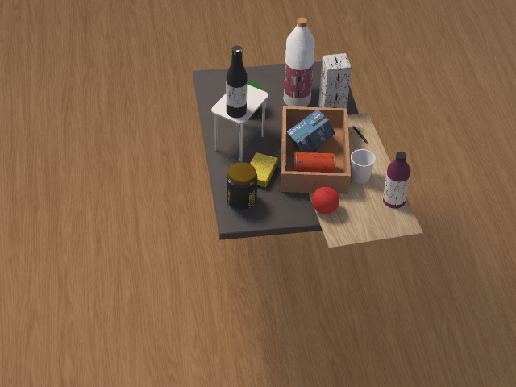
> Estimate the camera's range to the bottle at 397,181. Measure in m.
3.15 m
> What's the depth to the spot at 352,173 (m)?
3.28 m
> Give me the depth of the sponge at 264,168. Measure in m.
3.28 m
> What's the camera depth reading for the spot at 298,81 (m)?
3.46 m
